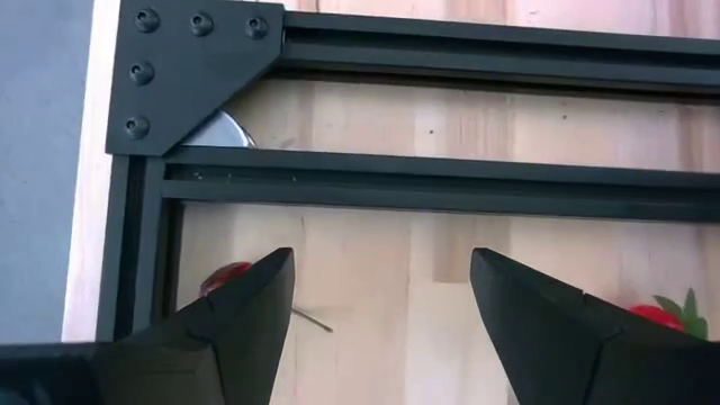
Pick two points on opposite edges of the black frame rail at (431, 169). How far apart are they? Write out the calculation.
Actual span: about 19.5 cm
Endpoints: (113, 169), (628, 169)
Apparent span = 628 - 113 = 515 px
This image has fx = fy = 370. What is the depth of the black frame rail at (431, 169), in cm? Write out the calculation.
Distance = focal length * actual span / apparent span = 370 * 19.5 / 515 = 14.0 cm
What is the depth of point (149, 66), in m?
0.133
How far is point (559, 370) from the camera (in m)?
0.070
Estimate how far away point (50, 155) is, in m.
0.153
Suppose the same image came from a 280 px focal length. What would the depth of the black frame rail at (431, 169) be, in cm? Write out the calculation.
Distance = focal length * actual span / apparent span = 280 * 19.5 / 515 = 10.6 cm
